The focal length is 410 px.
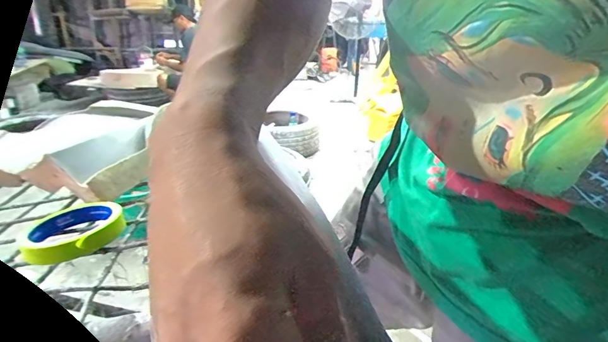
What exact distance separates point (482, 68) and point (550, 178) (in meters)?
0.071

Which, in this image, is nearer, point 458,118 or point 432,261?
point 458,118

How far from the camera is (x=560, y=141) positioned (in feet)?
0.670

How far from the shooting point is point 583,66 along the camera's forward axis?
0.630 feet

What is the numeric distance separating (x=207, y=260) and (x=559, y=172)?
0.593 feet

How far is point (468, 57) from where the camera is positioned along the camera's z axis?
23.4 centimetres

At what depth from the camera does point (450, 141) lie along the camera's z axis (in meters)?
0.293

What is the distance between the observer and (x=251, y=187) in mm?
163

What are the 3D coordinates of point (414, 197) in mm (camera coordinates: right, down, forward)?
(107, 26, 397)

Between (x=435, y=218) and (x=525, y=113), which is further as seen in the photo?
(x=435, y=218)

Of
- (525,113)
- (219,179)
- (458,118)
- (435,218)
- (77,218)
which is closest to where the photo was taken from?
(219,179)

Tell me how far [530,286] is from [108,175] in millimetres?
431

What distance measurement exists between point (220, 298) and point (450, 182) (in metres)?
0.251

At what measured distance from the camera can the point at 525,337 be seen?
0.326 m

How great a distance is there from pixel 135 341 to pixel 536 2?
32.2cm

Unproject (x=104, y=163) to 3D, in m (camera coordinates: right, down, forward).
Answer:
(-0.241, -0.010, 0.496)

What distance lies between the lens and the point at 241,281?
0.141 metres

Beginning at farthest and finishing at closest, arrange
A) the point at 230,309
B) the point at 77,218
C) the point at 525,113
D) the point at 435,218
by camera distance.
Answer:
the point at 77,218
the point at 435,218
the point at 525,113
the point at 230,309

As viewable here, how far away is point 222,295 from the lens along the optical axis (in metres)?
0.139

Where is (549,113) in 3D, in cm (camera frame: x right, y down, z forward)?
(12.9, -3.0, 21.6)

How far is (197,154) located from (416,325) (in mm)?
469

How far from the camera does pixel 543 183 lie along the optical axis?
0.743 feet

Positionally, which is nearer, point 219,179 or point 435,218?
point 219,179
